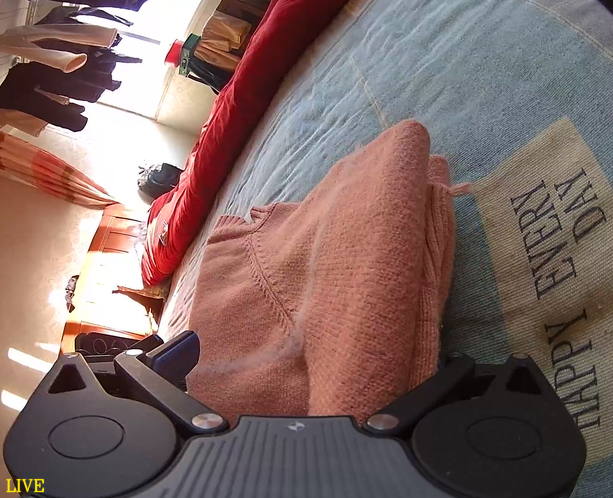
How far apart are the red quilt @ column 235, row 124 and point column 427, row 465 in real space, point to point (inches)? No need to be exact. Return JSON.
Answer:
{"answer_in": 30}
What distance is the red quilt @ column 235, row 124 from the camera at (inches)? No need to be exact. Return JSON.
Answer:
{"answer_in": 27}
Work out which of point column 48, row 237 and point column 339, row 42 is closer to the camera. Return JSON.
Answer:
{"answer": "point column 339, row 42"}
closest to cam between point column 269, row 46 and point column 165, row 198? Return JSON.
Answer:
{"answer": "point column 269, row 46"}
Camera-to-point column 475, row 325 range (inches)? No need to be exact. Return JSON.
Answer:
{"answer_in": 5}
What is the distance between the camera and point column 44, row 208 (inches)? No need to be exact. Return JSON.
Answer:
{"answer_in": 56}
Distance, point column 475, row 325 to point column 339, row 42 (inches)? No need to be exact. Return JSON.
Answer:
{"answer_in": 19}
